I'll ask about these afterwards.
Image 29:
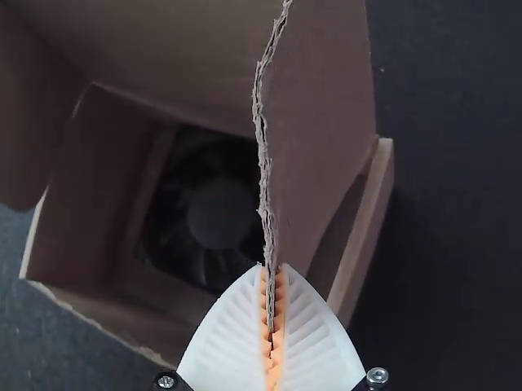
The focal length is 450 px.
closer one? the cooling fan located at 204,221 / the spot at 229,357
the spot at 229,357
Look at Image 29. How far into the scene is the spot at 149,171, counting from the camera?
roughly 30.7 cm
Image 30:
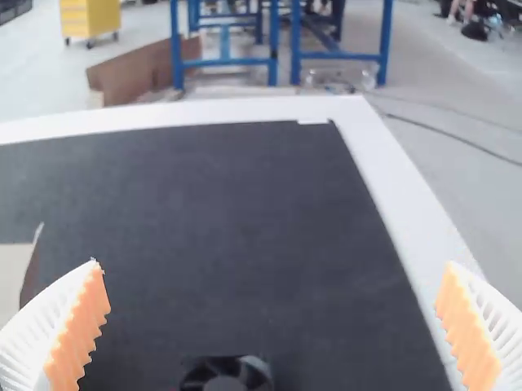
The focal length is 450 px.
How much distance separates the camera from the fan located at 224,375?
roughly 41.8 cm
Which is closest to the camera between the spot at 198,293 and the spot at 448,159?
the spot at 198,293
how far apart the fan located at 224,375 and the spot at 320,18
roughly 393.9 cm
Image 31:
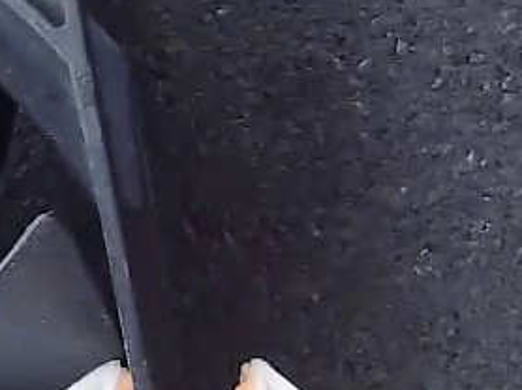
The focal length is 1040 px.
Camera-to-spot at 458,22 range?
roughly 11.7 cm
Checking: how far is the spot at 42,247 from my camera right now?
roughly 9.5 cm
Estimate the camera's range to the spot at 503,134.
roughly 11.9 cm
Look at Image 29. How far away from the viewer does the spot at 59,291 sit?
roughly 22.9 cm
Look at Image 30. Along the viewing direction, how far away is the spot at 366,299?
roughly 53.7 cm
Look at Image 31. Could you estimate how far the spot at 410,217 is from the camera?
roughly 12.1 cm
